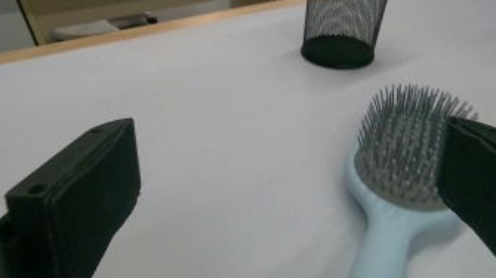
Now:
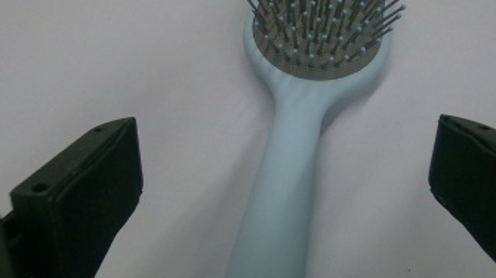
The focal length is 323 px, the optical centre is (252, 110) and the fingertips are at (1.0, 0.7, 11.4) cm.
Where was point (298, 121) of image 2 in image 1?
[389, 237]
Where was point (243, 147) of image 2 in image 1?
[333, 254]
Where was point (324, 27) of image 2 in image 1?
[416, 168]
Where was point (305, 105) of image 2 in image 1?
[396, 225]
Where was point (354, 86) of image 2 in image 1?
[438, 223]
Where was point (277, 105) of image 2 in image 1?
[370, 222]
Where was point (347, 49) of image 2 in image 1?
[433, 190]
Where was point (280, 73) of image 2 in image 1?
[375, 196]
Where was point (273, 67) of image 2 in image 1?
[369, 191]
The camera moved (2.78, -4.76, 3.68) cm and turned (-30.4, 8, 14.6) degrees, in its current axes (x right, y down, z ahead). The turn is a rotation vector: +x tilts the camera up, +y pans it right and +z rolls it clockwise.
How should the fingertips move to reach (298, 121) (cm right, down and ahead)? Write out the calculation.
Same point in image 1: (389, 237)
Lens distortion: small
Without the rotation = (389, 237) rotated by (30.4, -8, -14.6) degrees = (338, 29)
Disparity in y = 29 − 121 = -92 px
Pixels from centre = 29 − 110 = -81 px
Depth = (focal length × move down − pixels from centre × move ahead) ÷ disparity = (323 × (-4.76) − (-81) × 3.68) ÷ (-92) = (-1537.48 − (-298.08)) ÷ (-92) = -1239.4 ÷ (-92) = 13.5 cm
Right of the camera = (x − centre x) × depth ÷ focal length = (298 − 252) × 13.5 ÷ 323 = 1.9 cm
Down from the camera = (y − centre y) × depth ÷ focal length = (121 − 110) × 13.5 ÷ 323 = 0.5 cm
Offset = (right, down, depth) − fingertips = (1.9, 0.5, 13.5) − (1.0, 0.7, 11.4) = (0.9, -0.2, 2.1) cm
Would the fingertips close on that exact spot? no
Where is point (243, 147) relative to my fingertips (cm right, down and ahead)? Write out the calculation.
Same point in image 1: (333, 254)
Lens distortion: small
Without the rotation = (333, 254) rotated by (30.4, -8, -14.6) degrees = (291, 57)
Disparity in y = 57 − 147 = -90 px
Pixels from centre = 57 − 110 = -53 px
Depth = (focal length × move down − pixels from centre × move ahead) ÷ disparity = (323 × (-4.76) − (-53) × 3.68) ÷ (-90) = (-1537.48 − (-195.04)) ÷ (-90) = -1342.44 ÷ (-90) = 14.9 cm
Right of the camera = (x − centre x) × depth ÷ focal length = (243 − 252) × 14.9 ÷ 323 = -0.4 cm
Down from the camera = (y − centre y) × depth ÷ focal length = (147 − 110) × 14.9 ÷ 323 = 1.7 cm
Offset = (right, down, depth) − fingertips = (-0.4, 1.7, 14.9) − (1.0, 0.7, 11.4) = (-1.4, 1.0, 3.5) cm
Would the fingertips close on that exact spot? no
